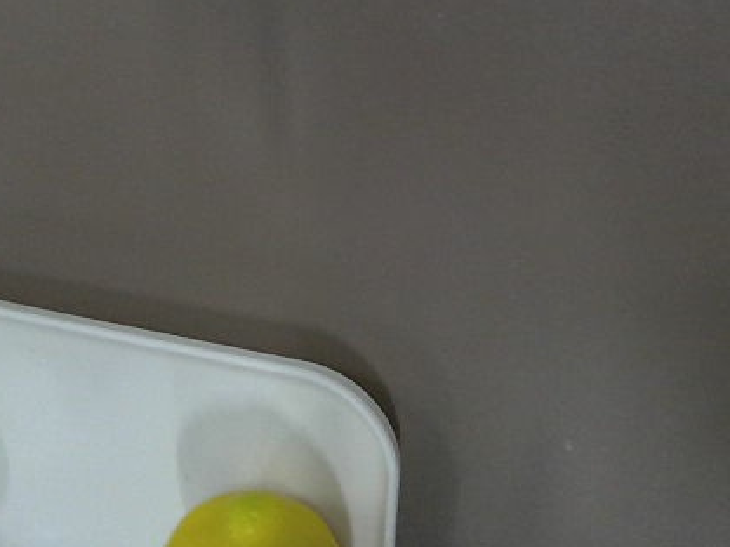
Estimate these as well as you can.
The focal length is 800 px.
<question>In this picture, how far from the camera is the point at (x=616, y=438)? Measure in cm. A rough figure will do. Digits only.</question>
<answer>25</answer>
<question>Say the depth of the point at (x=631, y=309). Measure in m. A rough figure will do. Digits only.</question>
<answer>0.23</answer>
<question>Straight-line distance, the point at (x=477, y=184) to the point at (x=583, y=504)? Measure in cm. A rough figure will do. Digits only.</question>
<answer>11</answer>
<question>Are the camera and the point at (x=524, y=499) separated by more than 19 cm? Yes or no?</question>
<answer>yes</answer>
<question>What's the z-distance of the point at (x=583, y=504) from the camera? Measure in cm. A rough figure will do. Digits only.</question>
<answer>26</answer>
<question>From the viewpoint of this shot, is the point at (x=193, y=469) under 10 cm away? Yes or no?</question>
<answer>no</answer>
